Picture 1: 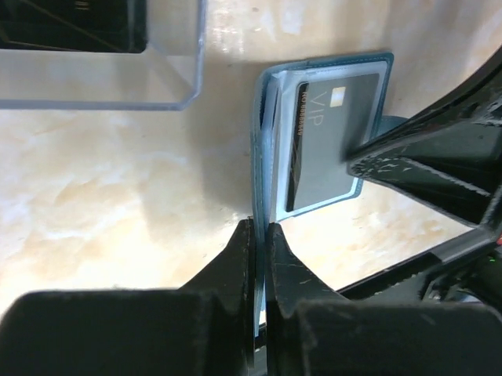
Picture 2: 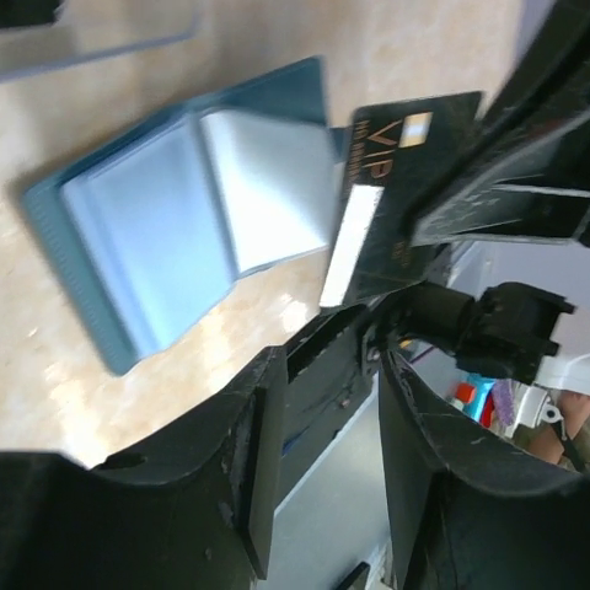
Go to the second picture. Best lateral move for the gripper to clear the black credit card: left.
